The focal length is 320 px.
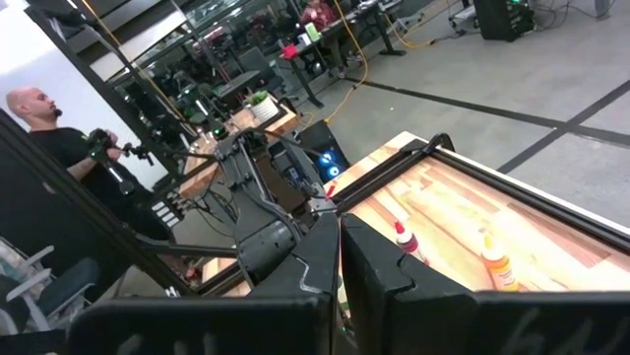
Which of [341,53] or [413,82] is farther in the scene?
[341,53]

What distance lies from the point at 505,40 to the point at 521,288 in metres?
3.55

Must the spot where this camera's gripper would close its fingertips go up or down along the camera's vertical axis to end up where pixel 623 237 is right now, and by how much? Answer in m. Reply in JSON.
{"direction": "down", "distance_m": 0.069}

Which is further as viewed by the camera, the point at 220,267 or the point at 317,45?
the point at 317,45

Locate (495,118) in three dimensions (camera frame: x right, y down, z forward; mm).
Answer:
(1320, -404, 2297)

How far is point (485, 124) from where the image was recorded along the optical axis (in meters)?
2.31

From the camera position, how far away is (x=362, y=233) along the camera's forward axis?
9.0 cm

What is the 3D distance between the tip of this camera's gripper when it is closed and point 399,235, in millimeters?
475

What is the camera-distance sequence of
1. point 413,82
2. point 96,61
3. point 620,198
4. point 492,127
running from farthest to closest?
point 96,61 → point 413,82 → point 492,127 → point 620,198

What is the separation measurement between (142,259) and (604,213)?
5.805 feet

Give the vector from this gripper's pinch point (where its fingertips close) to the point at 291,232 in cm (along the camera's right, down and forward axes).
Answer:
(-3.3, 4.3, 23.4)

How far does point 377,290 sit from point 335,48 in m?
4.91

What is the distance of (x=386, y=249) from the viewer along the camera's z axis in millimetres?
78

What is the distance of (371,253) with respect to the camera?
77 millimetres

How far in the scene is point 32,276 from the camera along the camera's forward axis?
2263 mm

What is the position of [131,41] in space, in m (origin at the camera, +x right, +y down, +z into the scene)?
(-2.593, -1.898, 4.538)

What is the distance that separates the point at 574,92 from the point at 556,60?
1.825ft

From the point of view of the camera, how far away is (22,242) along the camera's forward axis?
7.974 ft

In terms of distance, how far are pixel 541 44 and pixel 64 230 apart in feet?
14.14

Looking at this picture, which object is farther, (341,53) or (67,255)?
(341,53)

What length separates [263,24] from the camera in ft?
14.73

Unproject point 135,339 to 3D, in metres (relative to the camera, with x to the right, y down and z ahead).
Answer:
(-0.020, 0.019, 0.036)

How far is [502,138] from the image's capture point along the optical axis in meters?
2.10

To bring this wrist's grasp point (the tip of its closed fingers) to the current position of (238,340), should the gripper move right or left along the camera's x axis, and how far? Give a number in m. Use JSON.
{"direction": "left", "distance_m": 0.019}

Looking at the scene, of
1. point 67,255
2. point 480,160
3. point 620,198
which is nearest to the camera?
point 620,198

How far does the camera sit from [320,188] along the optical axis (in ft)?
2.97

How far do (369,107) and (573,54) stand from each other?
1.82m
